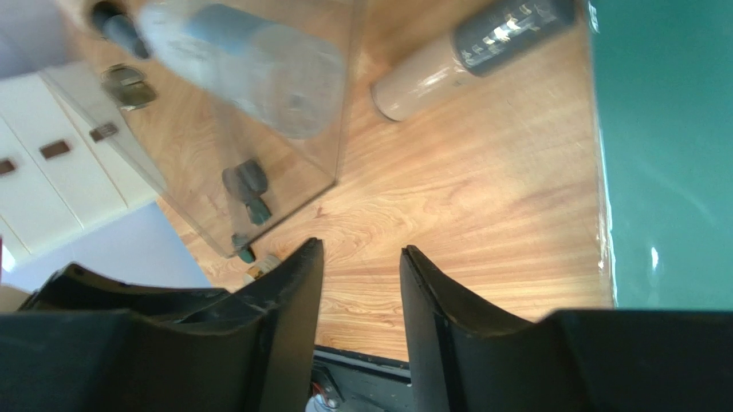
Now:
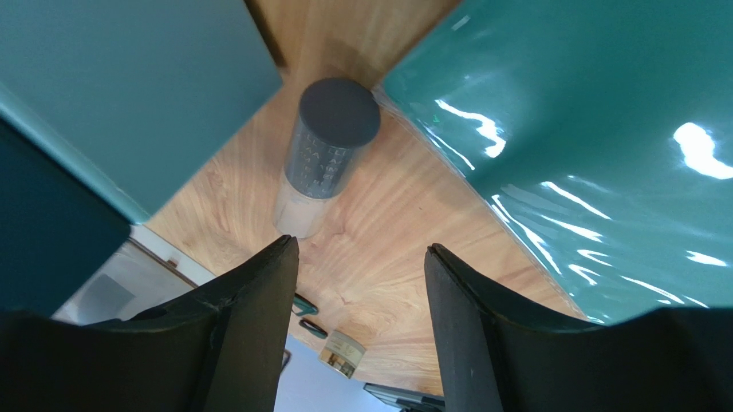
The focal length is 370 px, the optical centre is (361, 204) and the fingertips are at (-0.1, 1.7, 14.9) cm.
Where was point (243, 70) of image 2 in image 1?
out of view
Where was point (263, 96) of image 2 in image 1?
out of view
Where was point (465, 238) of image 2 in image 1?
[531, 145]
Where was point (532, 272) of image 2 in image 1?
[573, 190]
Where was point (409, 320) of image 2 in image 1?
[385, 243]
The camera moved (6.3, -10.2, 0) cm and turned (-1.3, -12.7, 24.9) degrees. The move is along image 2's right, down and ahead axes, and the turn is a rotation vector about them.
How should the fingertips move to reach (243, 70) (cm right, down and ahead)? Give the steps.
Match in image 1: out of view, so can't triangulate
Estimated depth ~ 13.4 cm
Right of the camera = (x - centre x) * depth / focal length = (243 - 361) * 13.4 / 370 = -4.3 cm
Down from the camera = (y - centre y) * depth / focal length = (70 - 204) * 13.4 / 370 = -4.9 cm
From the fingertips = (right, down, depth) - fingertips = (-4.3, -4.9, 13.4) - (-0.1, 1.7, 14.9) = (-4.2, -6.6, -1.5) cm
Would closing now pinch that exact spot? no
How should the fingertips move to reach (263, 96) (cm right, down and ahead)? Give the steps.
Match in image 1: out of view, so can't triangulate
Estimated depth ~ 14.4 cm
Right of the camera = (x - centre x) * depth / focal length = (263 - 361) * 14.4 / 370 = -3.8 cm
Down from the camera = (y - centre y) * depth / focal length = (96 - 204) * 14.4 / 370 = -4.2 cm
From the fingertips = (right, down, depth) - fingertips = (-3.8, -4.2, 14.4) - (-0.1, 1.7, 14.9) = (-3.7, -5.9, -0.5) cm
Would closing now pinch that exact spot? no
